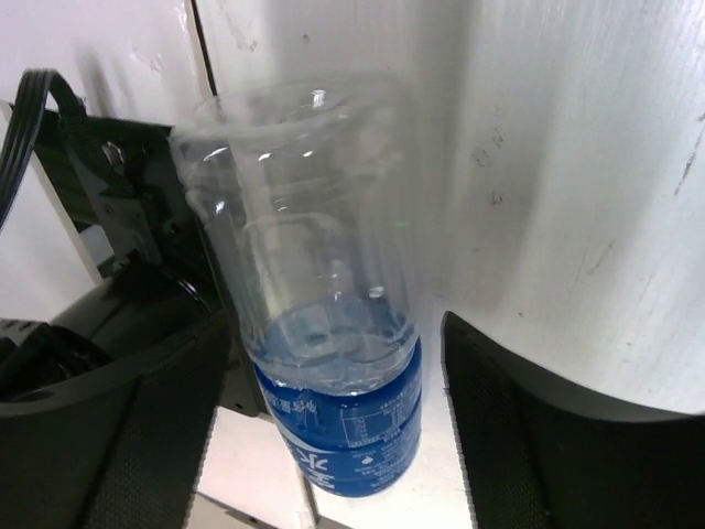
Quick one: how much further out is the point at (303,75) than the point at (604,51) in centimeters? Tell me briefly.
Answer: Around 3.5 cm, I think.
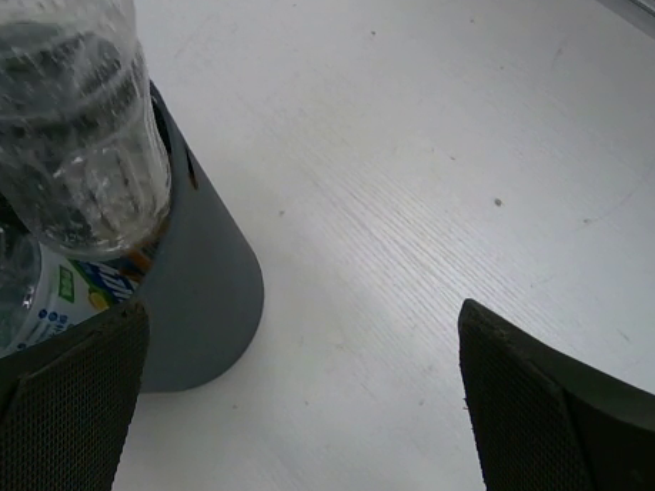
Quick one: how much further out is the point at (588,289) than the point at (571,440) in centimeters? Tell me briefly.
Answer: Around 37.4 cm, I think.
